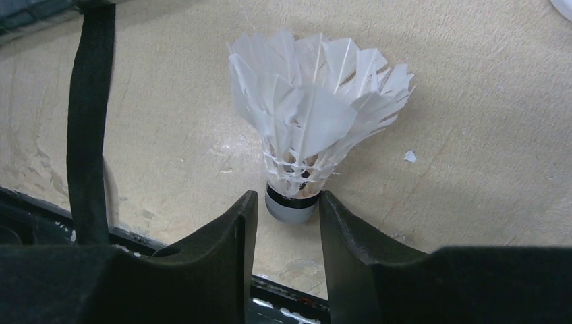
Judging from the image, how far is the spot at (500, 152) from the spot at (139, 160), in mm? -> The distance separating the spot at (500, 152) and the spot at (139, 160) is roughly 192 millimetres.
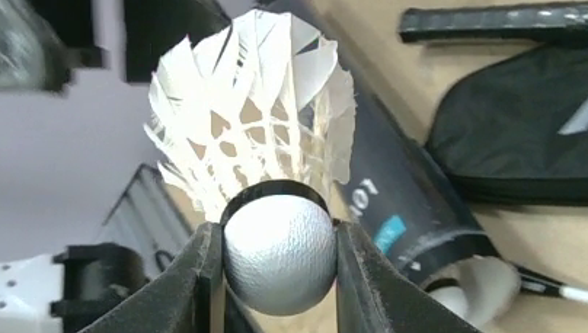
Judging from the image, how far is the spot at (272, 143) from the spot at (48, 140), in mm? -> The distance separating the spot at (272, 143) and the spot at (48, 140) is roughly 657 millimetres.
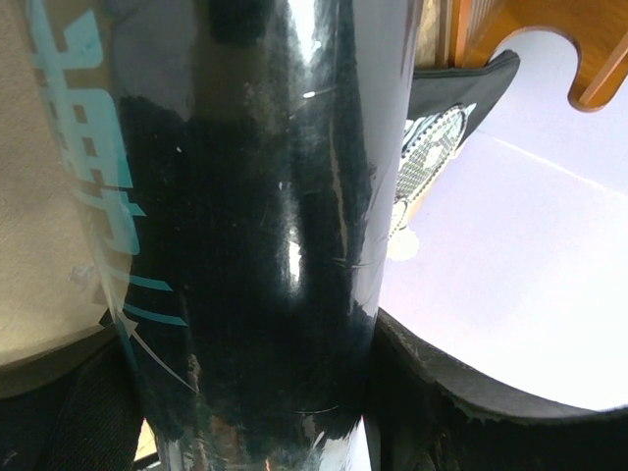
Judging from the image, how far is the spot at (81, 386) from the spot at (609, 377), in mm? -> The distance separating the spot at (81, 386) and the spot at (609, 377) is roughly 988 millimetres.
